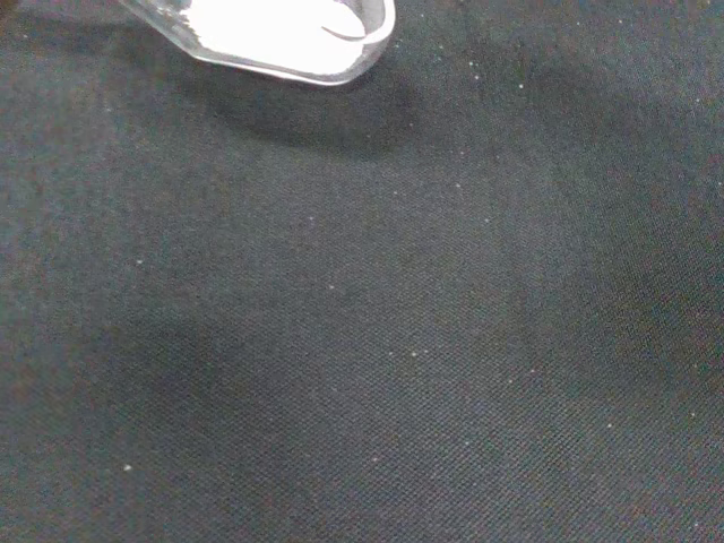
<question>Give an estimate of the distance between the spot at 283,32 and the spot at 586,91. (in cm) Reply in plain English.</question>
<answer>~8.4 centimeters</answer>
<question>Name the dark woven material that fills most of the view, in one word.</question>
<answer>Cloth</answer>
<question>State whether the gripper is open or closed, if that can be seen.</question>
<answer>Can't tell; no gripper is clearly visible.</answer>
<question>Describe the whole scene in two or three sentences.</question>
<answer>A dark, finely woven surface fills nearly all of the view, with small pale specks scattered over it. At the top edge, left of centre, part of a clear, rounded-end container or scoop holding something bright white is visible. It casts a soft shadow just below it.</answer>
<question>Give me the depth of the spot at 283,32. (in cm) Reply in plain English.</question>
<answer>Estimated at 17.4 centimeters.</answer>
<question>Which of the spot at 162,433 and the spot at 586,91 is at the front, depth-wise? Reply in plain English.</question>
<answer>The spot at 162,433.</answer>
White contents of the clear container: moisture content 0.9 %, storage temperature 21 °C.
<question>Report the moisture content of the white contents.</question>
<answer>0.9 %</answer>
<question>I'm wondering how far the spot at 684,410 is from the spot at 580,119. (in cm) Reply in plain English.</question>
<answer>Just about 8.1 centimeters.</answer>
